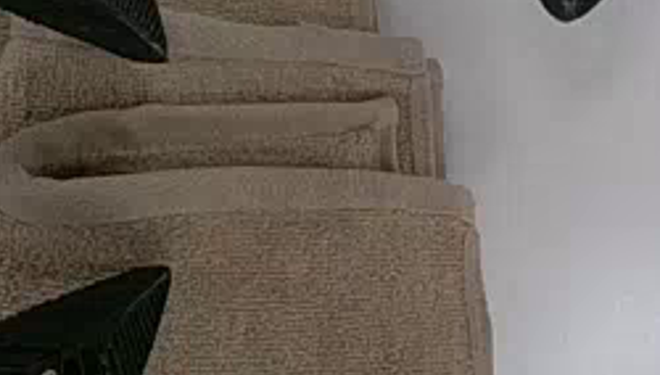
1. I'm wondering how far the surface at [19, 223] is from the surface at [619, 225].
~26.8 cm
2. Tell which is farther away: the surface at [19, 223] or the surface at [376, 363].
the surface at [376, 363]
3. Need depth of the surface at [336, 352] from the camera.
~22.3 cm
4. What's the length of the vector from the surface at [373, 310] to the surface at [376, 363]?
~2.0 cm
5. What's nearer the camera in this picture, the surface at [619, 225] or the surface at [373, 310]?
the surface at [373, 310]
